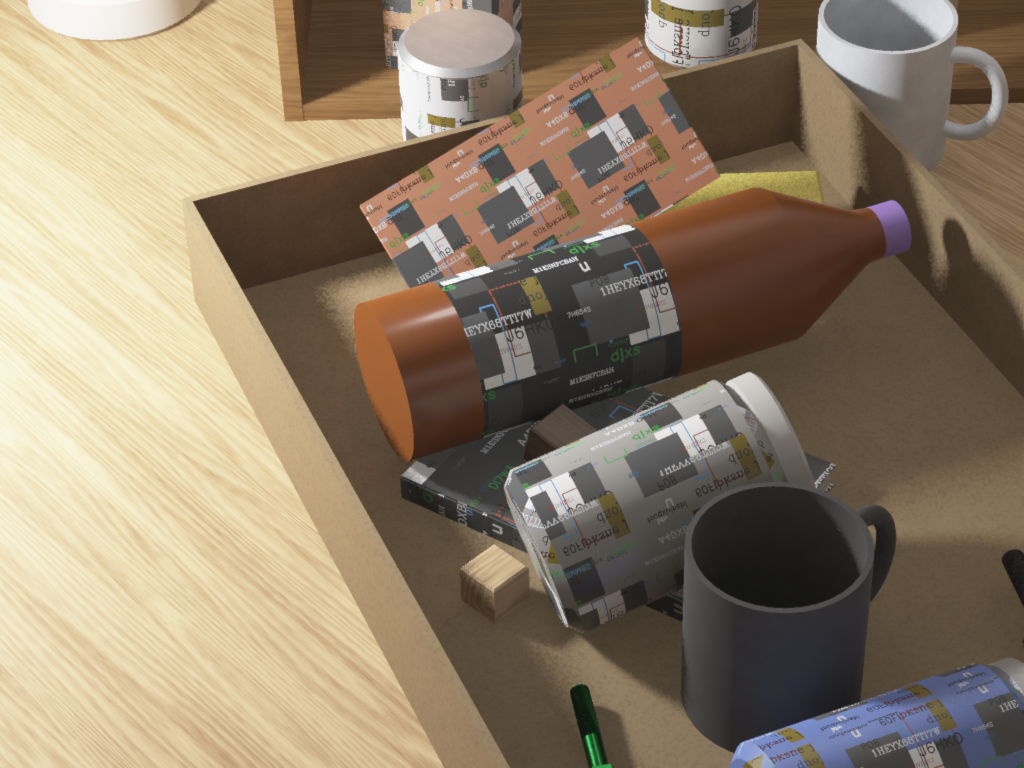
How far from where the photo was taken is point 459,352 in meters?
1.32

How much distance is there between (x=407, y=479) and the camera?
4.455 feet

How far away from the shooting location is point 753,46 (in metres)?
1.67

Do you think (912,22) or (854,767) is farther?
(912,22)

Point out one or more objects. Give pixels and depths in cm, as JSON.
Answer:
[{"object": "jar", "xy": [645, 494], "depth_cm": 123.3}, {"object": "mug", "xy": [777, 566], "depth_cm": 125.5}]

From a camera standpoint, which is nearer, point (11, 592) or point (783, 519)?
point (783, 519)

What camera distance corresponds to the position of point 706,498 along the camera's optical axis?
123.5 cm

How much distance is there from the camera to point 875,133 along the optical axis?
1.50 m

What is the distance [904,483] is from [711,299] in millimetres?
144

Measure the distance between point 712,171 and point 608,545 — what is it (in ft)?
0.95

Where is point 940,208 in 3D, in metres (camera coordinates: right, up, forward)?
(0.244, 0.100, 1.450)

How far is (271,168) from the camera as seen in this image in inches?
63.39

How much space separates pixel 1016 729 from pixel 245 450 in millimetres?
472

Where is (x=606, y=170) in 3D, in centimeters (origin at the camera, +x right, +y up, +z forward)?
(5.3, 12.0, 143.0)

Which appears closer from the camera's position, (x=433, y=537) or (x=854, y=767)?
(x=854, y=767)

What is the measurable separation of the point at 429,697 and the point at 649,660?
123 millimetres

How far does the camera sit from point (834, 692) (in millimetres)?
1202

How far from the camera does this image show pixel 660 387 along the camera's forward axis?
1433 millimetres
